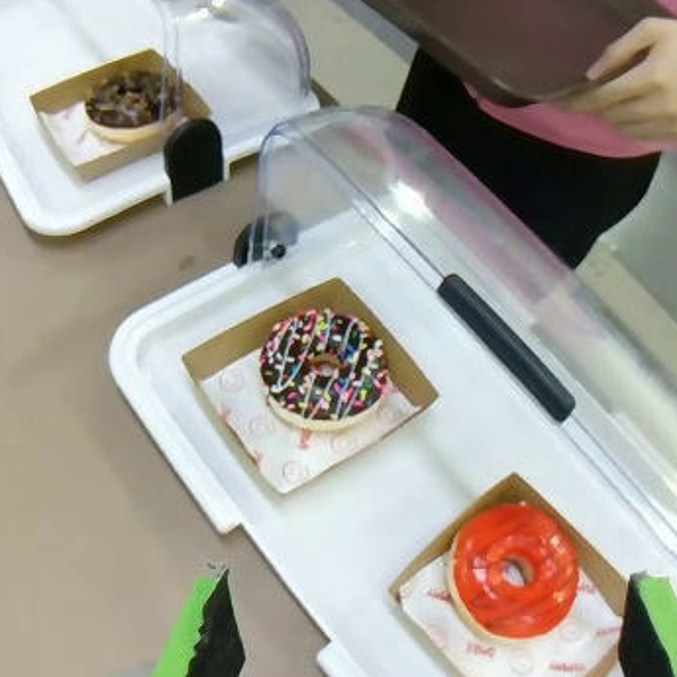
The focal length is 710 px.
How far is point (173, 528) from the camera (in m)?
0.46
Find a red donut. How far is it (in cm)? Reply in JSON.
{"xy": [520, 605], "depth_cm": 45.4}
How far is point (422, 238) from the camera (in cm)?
37.5
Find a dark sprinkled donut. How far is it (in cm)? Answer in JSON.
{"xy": [128, 101], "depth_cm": 60.6}
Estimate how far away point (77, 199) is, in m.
0.56
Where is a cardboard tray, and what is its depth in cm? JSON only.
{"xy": [513, 489], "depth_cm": 49.5}
